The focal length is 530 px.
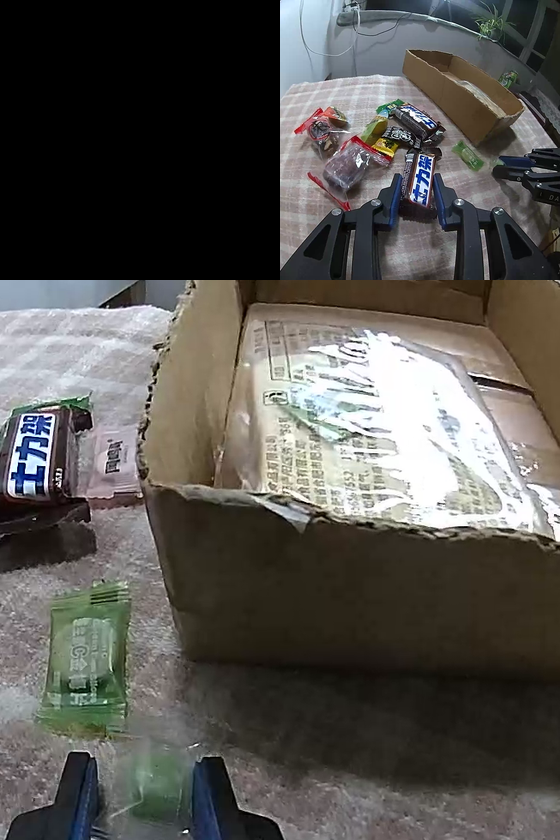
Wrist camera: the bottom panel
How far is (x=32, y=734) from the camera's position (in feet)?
0.413

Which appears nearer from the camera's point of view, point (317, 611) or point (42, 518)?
point (317, 611)

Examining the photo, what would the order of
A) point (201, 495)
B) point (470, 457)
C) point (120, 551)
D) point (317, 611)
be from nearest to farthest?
1. point (201, 495)
2. point (317, 611)
3. point (470, 457)
4. point (120, 551)

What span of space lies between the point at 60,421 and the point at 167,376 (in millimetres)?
83

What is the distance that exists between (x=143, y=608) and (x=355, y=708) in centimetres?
7.1

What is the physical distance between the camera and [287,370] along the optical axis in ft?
0.563

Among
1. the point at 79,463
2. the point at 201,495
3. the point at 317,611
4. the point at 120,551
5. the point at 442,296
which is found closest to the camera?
the point at 201,495

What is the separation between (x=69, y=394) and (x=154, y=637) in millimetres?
155

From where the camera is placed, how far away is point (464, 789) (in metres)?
0.126

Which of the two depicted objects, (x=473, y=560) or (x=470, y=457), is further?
(x=470, y=457)

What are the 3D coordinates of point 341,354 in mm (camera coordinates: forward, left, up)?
(174, -24, 71)

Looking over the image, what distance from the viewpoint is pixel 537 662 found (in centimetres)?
12.9

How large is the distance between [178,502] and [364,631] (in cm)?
5.5

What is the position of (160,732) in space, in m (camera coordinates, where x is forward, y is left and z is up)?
(0.132, 0.031, -0.046)

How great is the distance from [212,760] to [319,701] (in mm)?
39

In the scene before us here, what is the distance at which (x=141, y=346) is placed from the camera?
27.2 cm

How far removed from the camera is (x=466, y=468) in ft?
0.476

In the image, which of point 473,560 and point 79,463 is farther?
point 79,463

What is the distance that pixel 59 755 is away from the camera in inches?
4.84

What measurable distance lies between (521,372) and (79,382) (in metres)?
0.238

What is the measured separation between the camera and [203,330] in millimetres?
183

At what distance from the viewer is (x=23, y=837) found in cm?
7.4

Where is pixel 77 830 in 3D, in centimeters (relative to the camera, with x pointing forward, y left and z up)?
(7.8, 3.4, -4.7)
